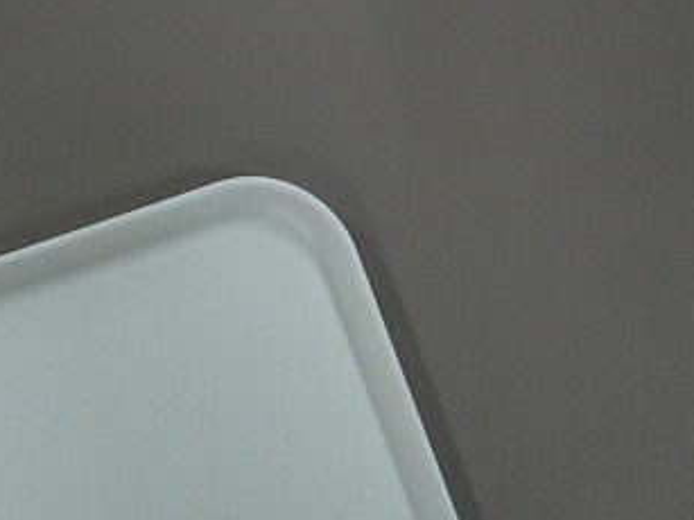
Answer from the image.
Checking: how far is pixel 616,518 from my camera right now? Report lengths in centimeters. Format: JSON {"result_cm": 36}
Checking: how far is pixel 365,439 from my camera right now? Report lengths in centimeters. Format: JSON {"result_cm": 33}
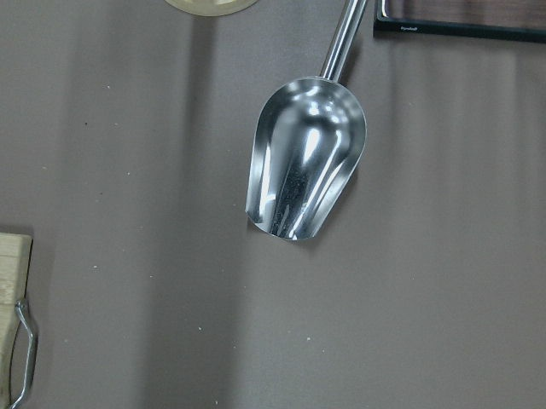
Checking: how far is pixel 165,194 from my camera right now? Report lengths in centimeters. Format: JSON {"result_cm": 39}
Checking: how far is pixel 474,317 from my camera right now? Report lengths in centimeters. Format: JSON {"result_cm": 37}
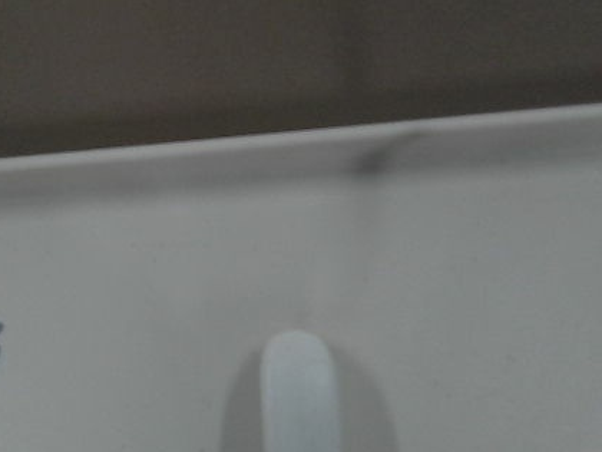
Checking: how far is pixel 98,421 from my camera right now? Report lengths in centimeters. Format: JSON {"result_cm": 16}
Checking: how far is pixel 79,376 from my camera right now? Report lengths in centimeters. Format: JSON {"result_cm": 16}
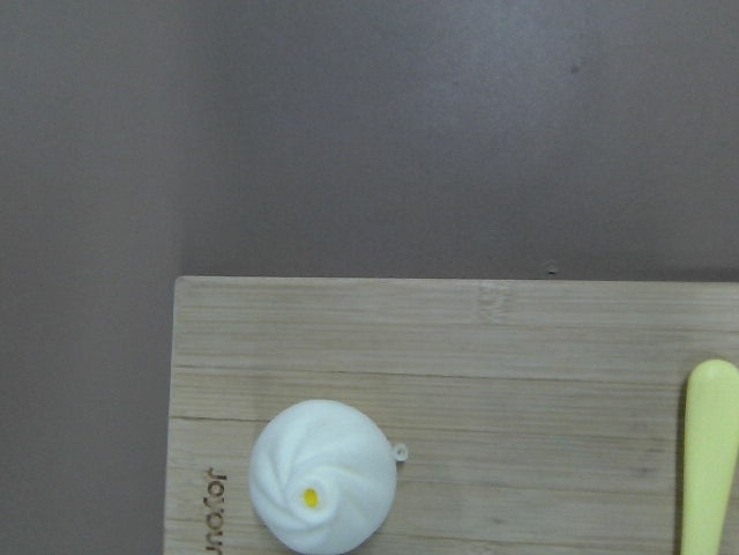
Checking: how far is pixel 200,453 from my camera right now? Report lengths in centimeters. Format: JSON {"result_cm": 24}
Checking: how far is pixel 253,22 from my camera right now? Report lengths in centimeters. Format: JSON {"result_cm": 27}
